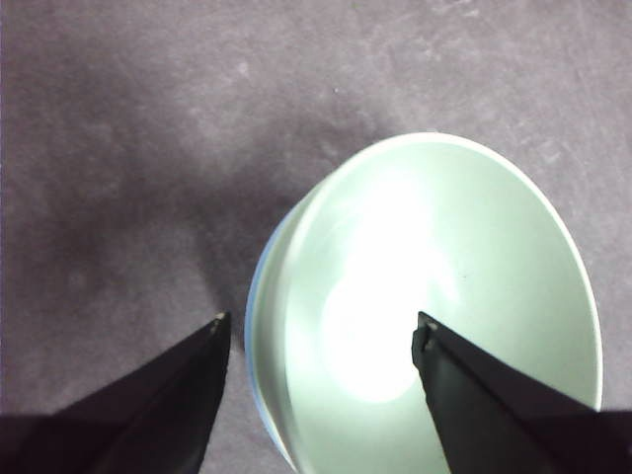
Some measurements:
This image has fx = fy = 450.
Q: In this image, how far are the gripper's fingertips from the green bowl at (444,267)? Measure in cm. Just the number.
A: 10.6
